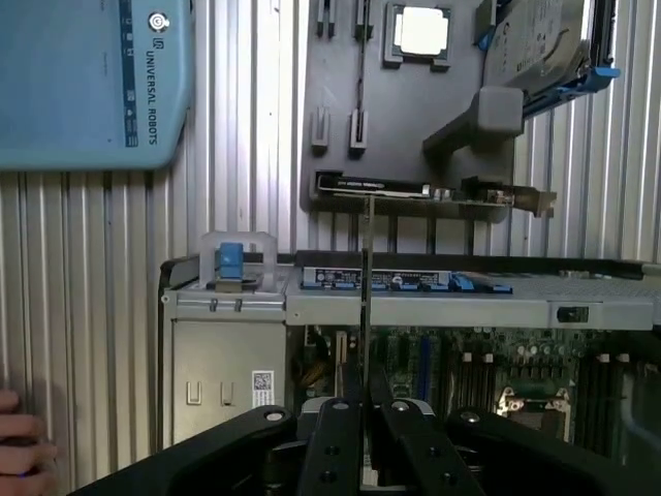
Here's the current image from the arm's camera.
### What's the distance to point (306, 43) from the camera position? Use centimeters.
Roughly 39.2 centimeters.

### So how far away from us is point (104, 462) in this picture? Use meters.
Roughly 0.415 meters.

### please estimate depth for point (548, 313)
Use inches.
Roughly 9.6 inches.

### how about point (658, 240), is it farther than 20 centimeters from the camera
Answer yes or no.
Yes.

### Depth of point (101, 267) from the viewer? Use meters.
Roughly 0.400 meters.

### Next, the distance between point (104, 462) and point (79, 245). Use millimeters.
Roughly 225 millimeters.

